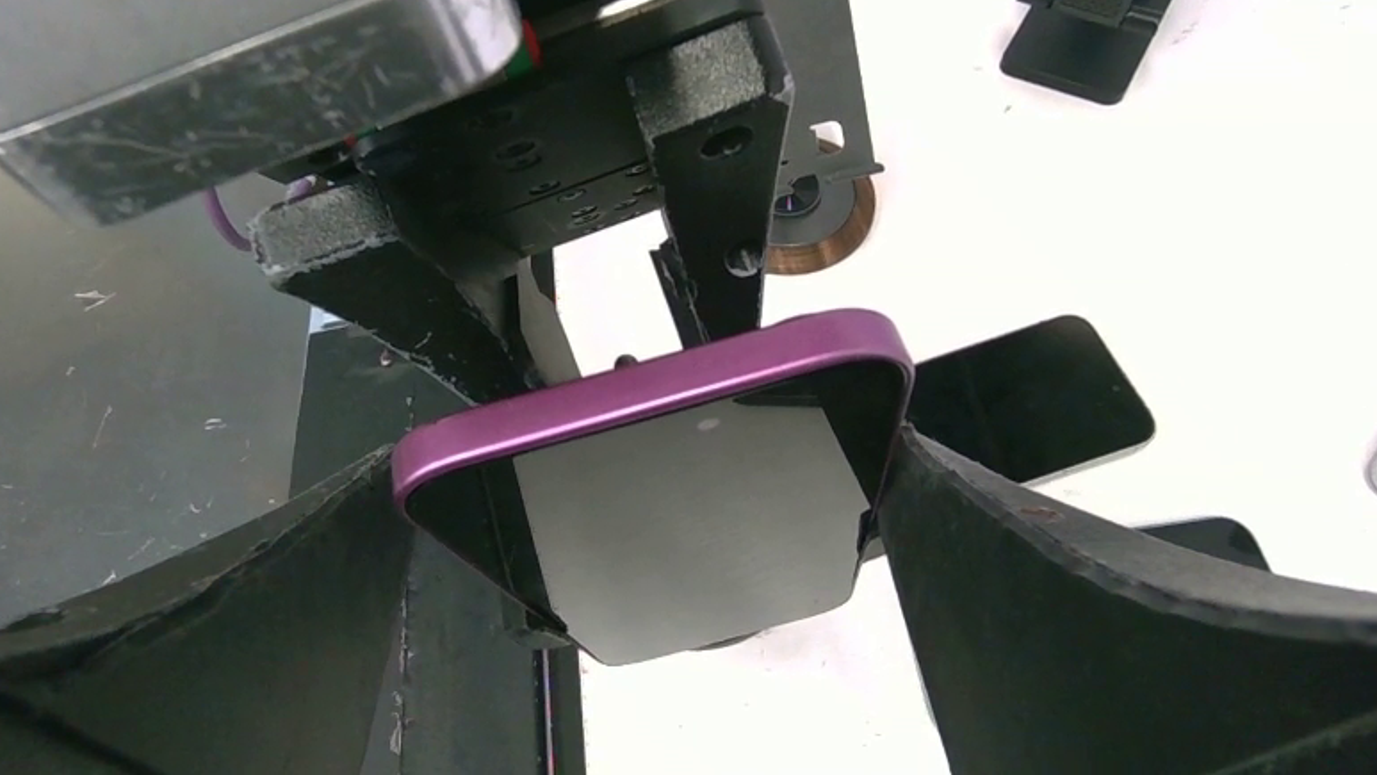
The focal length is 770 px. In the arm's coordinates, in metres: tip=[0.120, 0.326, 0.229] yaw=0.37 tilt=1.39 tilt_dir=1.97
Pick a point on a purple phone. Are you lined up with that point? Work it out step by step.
Purple phone: at (652, 490)
Where the gripper would land if lowered vertically: (644, 446)
Error right in the picture ≈ 0.005 m
Error up in the picture ≈ -0.019 m
Picture right, in the arm's axes = (cos(yaw), sin(yaw)) = (cos(0.37), sin(0.37)) = (0.932, 0.362)
Picture up, in the arm's axes = (-sin(yaw), cos(yaw)) = (-0.362, 0.932)
Move = error right · picture right + error up · picture up = 0.005 · (0.932, 0.362) + (-0.019) · (-0.362, 0.932) = (0.012, -0.016) m
Goal = tip + move = (0.120, 0.326) + (0.012, -0.016) = (0.132, 0.310) m
Length of the move = √(0.012² + (-0.016)²) = 0.02000 m
Lined up (within 0.02 m)? 0.02000 ≥ 0.02, so no
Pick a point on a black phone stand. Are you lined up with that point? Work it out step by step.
Black phone stand: at (1082, 40)
Where the gripper would land if lowered vertically: (644, 446)
Error right in the picture ≈ 0.224 m
Error up in the picture ≈ 0.313 m
Picture right, in the arm's axes = (cos(yaw), sin(yaw)) = (cos(0.37), sin(0.37)) = (0.932, 0.362)
Picture up, in the arm's axes = (-sin(yaw), cos(yaw)) = (-0.362, 0.932)
Move = error right · picture right + error up · picture up = 0.224 · (0.932, 0.362) + 0.313 · (-0.362, 0.932) = (0.095, 0.373) m
Goal = tip + move = (0.120, 0.326) + (0.095, 0.373) = (0.215, 0.699) m
Length of the move = √(0.095² + 0.373²) = 0.385 m
Lined up (within 0.02 m)? 0.385 ≥ 0.02, so no
